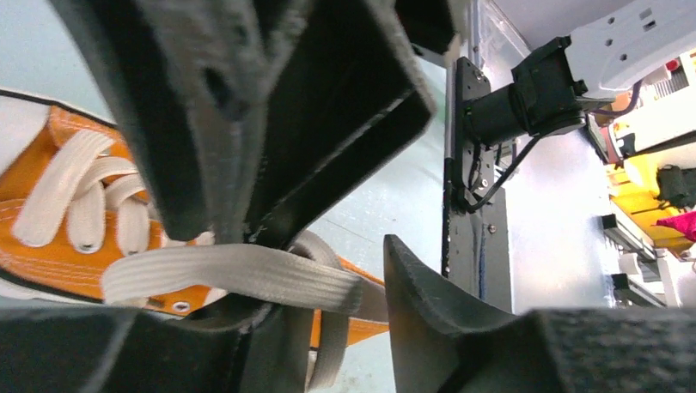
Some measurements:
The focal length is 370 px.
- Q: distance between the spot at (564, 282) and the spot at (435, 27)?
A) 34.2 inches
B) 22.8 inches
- B)
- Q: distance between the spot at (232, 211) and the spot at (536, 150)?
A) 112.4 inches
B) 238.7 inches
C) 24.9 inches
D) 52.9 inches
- C)
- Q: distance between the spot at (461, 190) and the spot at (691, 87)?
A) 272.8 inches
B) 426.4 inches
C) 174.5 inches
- C)
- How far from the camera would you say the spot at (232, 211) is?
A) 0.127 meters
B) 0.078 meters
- B)
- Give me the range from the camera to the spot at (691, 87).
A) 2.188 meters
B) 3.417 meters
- B)
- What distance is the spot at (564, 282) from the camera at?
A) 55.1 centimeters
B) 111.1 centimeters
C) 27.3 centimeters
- A)
